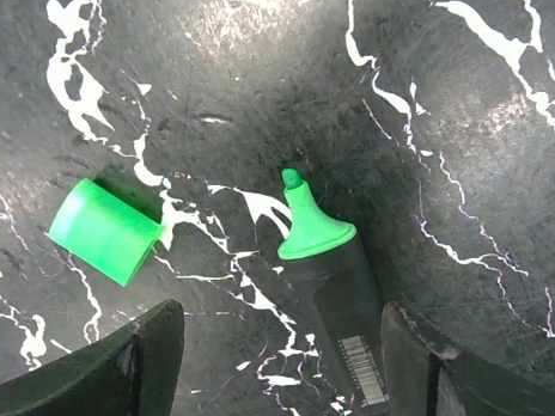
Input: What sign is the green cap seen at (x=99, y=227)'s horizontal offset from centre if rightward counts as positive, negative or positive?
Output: negative
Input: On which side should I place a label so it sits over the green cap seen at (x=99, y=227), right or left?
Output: left
